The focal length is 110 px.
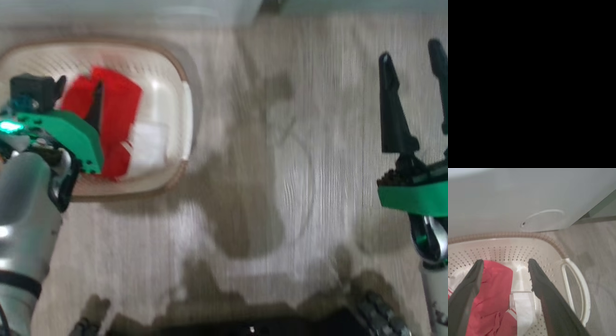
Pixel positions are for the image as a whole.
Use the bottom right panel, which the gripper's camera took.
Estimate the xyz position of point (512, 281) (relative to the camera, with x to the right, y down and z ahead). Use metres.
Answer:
(-0.054, 0.082, 0.324)

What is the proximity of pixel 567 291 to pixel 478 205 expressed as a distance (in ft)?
0.715

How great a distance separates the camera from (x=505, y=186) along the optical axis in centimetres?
15.5

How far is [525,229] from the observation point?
302mm

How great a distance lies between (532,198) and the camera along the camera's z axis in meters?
0.192

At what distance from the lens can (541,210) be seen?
9.20 inches

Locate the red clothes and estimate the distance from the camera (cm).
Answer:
(496,289), 27.9 cm

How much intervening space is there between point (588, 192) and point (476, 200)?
0.621ft

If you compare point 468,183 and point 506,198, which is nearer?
point 468,183

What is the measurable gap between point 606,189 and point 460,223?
27.5 cm

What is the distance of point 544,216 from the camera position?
257 mm

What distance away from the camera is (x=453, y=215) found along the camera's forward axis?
180 millimetres

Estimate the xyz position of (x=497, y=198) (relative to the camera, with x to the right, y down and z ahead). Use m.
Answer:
(-0.054, -0.085, 0.172)

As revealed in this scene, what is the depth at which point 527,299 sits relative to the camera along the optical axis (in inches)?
11.77

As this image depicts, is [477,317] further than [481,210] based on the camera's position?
Yes

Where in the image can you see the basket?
(491, 236)

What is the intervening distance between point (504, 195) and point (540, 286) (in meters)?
0.150

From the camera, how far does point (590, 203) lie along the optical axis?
25.2 cm

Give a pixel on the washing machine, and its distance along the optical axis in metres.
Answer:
(453, 210), 0.169 metres
